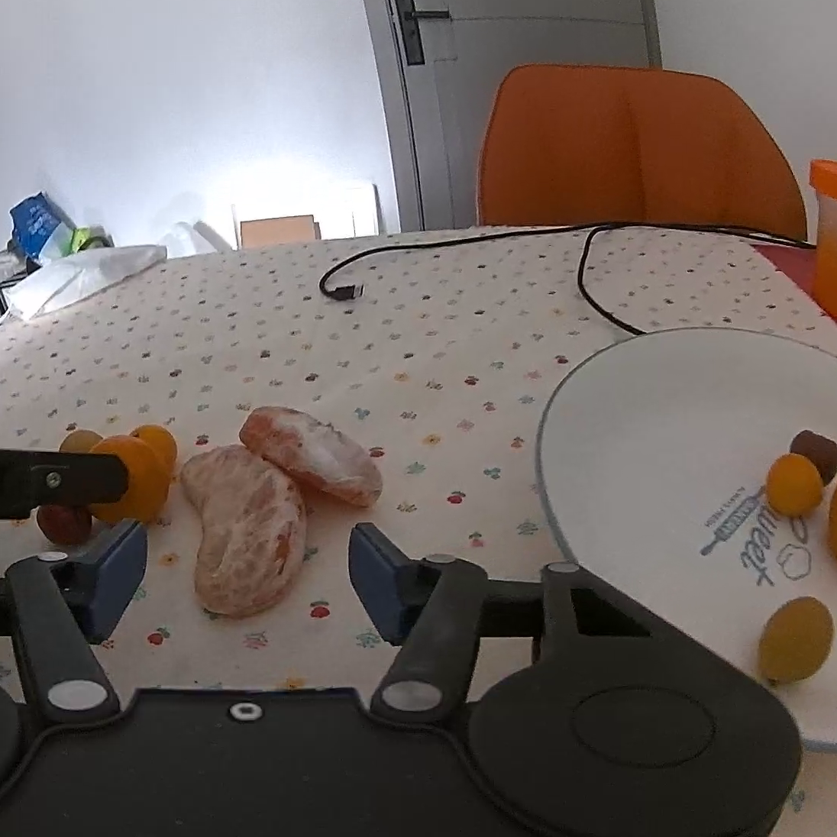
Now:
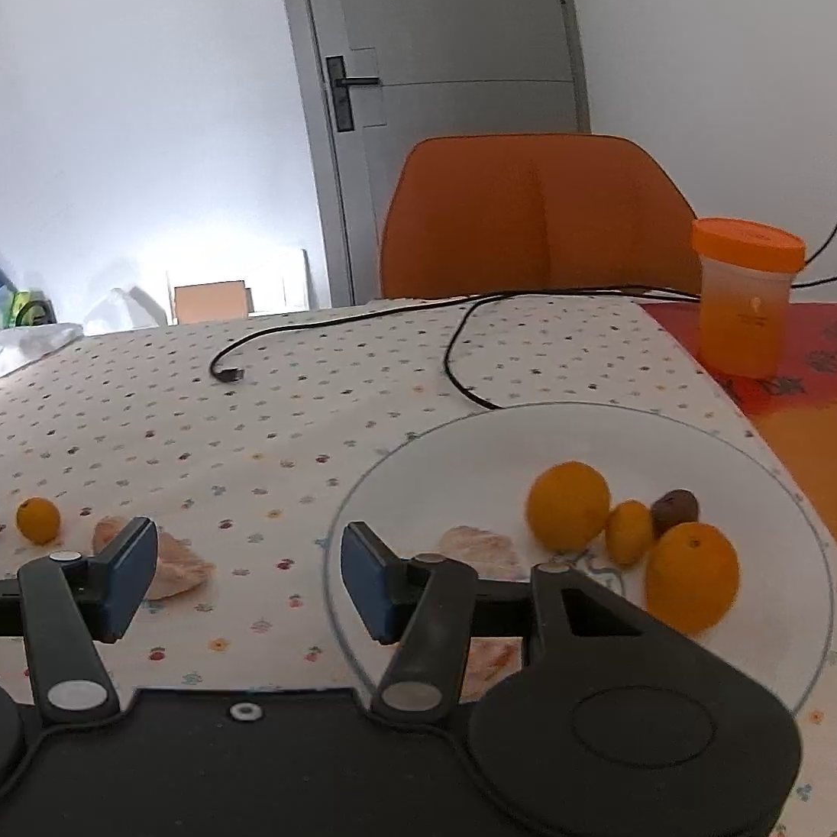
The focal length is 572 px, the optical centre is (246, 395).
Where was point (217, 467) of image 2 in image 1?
[354, 389]
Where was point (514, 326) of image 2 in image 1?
[635, 255]
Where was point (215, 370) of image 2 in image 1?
[327, 288]
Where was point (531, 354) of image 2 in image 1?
[660, 284]
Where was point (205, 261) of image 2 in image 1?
[272, 195]
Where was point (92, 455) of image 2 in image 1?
[200, 377]
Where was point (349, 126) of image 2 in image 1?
[419, 59]
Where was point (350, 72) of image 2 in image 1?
[419, 6]
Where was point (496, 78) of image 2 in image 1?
[567, 16]
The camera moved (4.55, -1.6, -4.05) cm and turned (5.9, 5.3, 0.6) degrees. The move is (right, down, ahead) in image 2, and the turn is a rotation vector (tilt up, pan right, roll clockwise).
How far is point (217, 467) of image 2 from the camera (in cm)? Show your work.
Same point in image 1: (354, 389)
Lens distortion: small
Without the rotation = (354, 389) rotated by (-5.9, -5.3, -0.6) degrees = (301, 447)
Parallax in x = 301 - 217 = 84 px
Pixels from centre = 301 - 246 = 55 px
Depth = (focal length * move right - pixels from centre * move ahead) / parallax = (572 * 4.55 - 55 * (-4.05)) / 84 = (2602.6 - (-222.75)) / 84 = 2825.35 / 84 = 33.6 cm
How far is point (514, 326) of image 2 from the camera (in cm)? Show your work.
Same point in image 1: (635, 255)
Lens distortion: too large to triangulate
Depth by eye: about 44.6 cm
